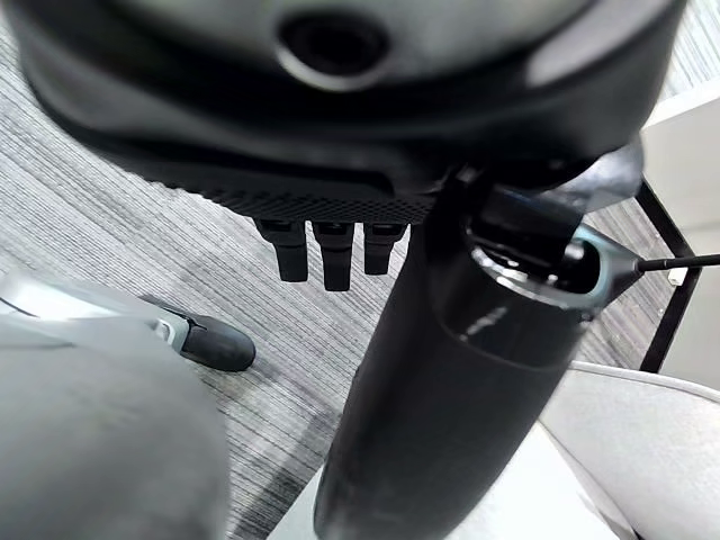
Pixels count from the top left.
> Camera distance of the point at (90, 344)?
Its depth is about 0.175 meters.
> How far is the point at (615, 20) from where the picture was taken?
Maybe 0.041 meters.
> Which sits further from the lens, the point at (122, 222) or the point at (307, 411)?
The point at (307, 411) lies farther out.
